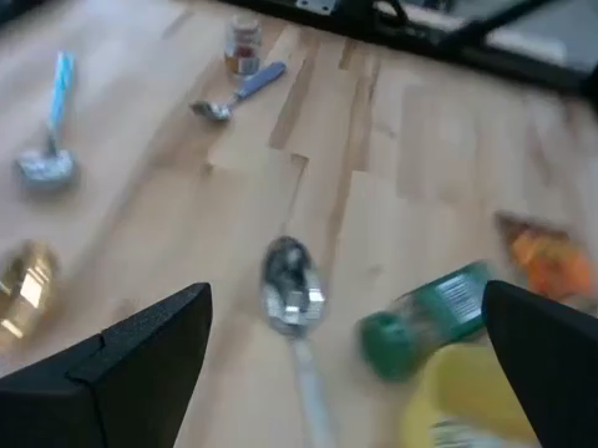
the spoon @ (293,289) camera range (mm):
273
point (366,368) z-depth (mm):
266
depth reading for point (287,275) (mm):
274
depth offset point (109,26) relative to point (556,254) (mm):
144
sensor-to-point (204,306) distance (mm):
102
camera depth of point (265,219) (mm):
335
estimated depth of point (142,143) (mm):
370
distance from the spoon @ (293,289) to point (556,254) (mm):
241
